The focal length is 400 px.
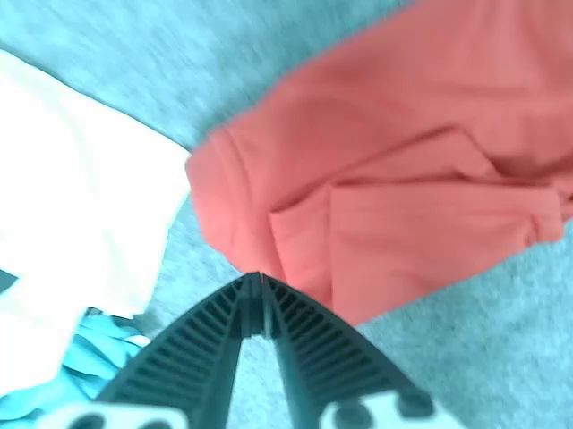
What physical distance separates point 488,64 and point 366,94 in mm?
56

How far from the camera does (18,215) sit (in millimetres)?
195

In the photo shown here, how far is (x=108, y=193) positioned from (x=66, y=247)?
1.33 inches

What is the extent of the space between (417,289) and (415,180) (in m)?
0.060

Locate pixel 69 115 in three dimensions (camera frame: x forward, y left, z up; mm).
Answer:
(188, 100, 47)

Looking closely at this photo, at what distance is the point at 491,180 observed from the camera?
201 mm

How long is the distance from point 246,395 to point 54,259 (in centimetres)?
13.4

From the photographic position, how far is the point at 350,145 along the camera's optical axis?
199 millimetres

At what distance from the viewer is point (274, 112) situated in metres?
0.196

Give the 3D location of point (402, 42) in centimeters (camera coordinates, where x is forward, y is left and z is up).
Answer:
(18.3, -5.3, 7.9)

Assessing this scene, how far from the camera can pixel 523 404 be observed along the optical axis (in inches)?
9.50

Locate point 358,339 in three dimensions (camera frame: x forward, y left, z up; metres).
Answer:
(0.098, -0.018, -0.030)

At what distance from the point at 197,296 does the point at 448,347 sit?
0.146m

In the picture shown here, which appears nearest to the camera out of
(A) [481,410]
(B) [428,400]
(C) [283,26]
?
(B) [428,400]

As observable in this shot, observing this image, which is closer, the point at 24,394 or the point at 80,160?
the point at 80,160

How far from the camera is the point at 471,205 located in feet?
0.676

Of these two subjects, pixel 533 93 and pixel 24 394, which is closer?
pixel 533 93

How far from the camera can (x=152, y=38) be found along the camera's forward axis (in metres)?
0.190

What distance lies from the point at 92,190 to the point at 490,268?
20.5 centimetres

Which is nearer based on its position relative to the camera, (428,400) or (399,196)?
(428,400)

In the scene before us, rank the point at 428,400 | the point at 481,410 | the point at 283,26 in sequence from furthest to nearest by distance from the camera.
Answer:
the point at 481,410
the point at 283,26
the point at 428,400

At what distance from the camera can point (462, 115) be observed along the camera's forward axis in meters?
0.193

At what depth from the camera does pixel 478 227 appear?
21.0 cm
